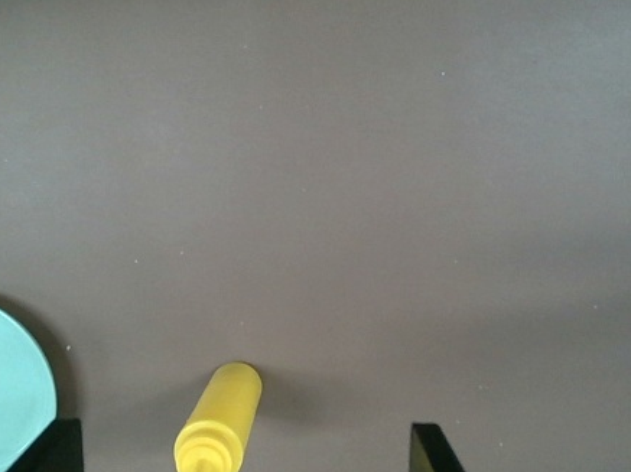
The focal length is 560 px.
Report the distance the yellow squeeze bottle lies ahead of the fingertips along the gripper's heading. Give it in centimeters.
19.5
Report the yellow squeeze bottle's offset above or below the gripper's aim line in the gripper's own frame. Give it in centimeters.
down 10.1
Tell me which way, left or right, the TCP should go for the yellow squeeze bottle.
left
